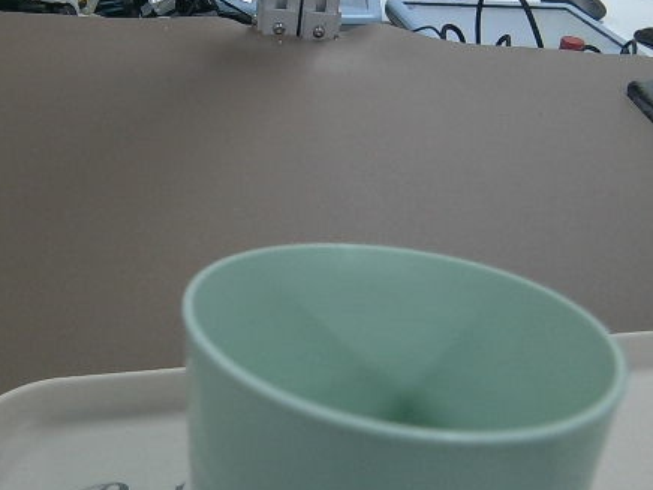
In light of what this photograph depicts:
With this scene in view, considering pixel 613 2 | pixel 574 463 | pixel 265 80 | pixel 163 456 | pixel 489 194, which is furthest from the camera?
pixel 613 2

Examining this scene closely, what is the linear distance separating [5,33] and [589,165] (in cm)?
42.6

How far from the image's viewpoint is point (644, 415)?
0.920 feet

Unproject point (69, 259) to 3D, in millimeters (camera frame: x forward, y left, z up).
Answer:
(310, 115, -7)

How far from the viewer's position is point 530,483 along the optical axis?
0.108m

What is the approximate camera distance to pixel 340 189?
0.391 metres

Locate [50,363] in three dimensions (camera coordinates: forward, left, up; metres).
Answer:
(0.261, 0.104, -0.044)

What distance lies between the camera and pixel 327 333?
15.8 cm

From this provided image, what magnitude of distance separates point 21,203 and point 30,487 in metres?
0.167

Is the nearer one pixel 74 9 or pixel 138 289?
pixel 138 289

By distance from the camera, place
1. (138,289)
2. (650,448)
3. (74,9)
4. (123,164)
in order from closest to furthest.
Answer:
(650,448) → (138,289) → (123,164) → (74,9)

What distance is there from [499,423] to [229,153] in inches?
11.32

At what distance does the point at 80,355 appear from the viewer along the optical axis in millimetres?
266

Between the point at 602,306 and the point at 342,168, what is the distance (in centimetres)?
16.0

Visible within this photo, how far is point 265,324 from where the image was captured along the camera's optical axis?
0.149 m

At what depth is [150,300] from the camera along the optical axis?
29.6 cm

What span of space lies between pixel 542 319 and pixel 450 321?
0.020m

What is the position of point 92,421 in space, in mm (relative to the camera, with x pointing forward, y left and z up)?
(238, 80, -60)

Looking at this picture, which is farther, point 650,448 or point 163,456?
point 650,448

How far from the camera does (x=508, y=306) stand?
0.495ft

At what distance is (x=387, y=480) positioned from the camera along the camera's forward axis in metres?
0.093

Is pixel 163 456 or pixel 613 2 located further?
pixel 613 2

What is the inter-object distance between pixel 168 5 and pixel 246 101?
0.392 meters
